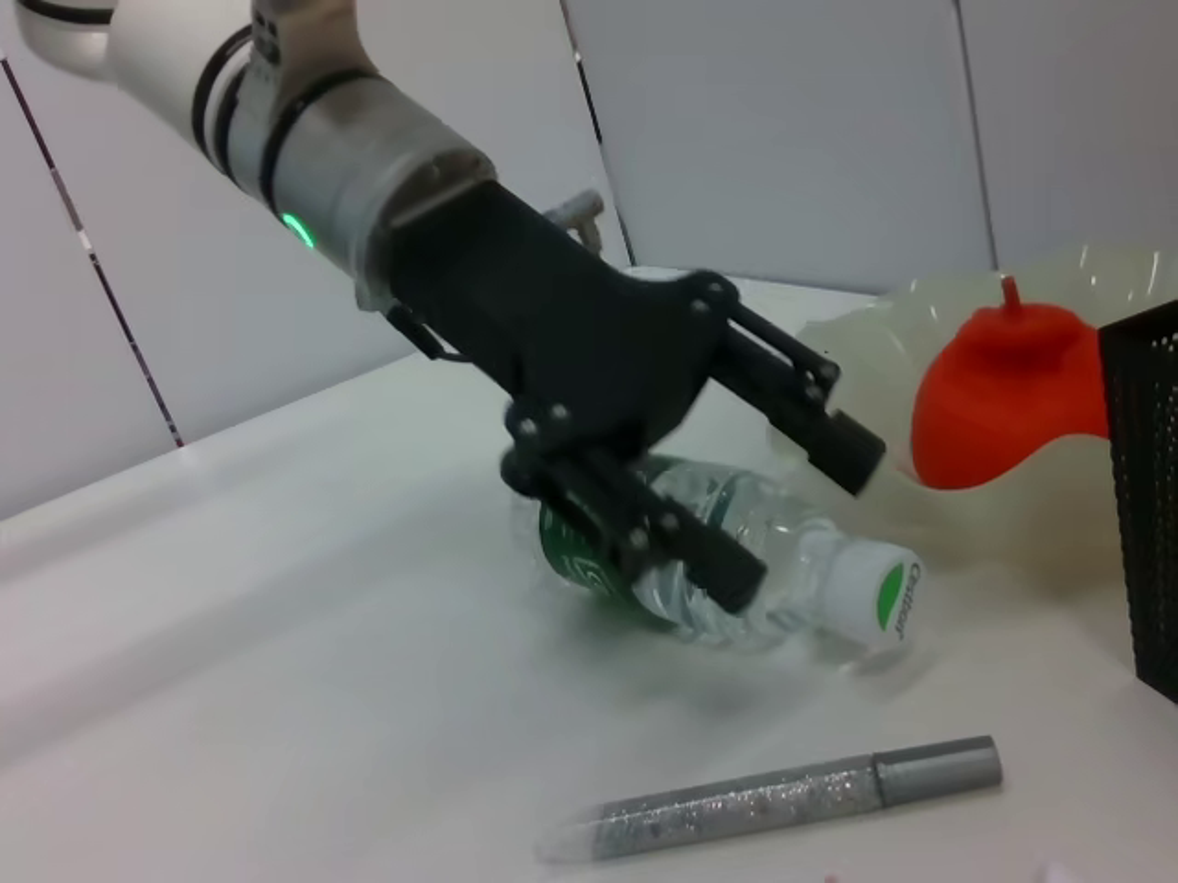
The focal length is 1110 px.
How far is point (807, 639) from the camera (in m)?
0.39
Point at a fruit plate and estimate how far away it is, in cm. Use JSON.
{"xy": [1044, 514], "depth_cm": 36.5}
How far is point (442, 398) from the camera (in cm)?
76.5
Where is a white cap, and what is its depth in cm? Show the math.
Position in the image: (873, 584)
Opposite edges: (859, 642), (882, 544)
Apparent size = √((882 - 859)² + (642 - 544)²) = 101 px
Actual size ≈ 3.1 cm
Depth = focal length × actual size / apparent size = 1110 × 3.1 / 101 = 34.1 cm
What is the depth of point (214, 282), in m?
0.83
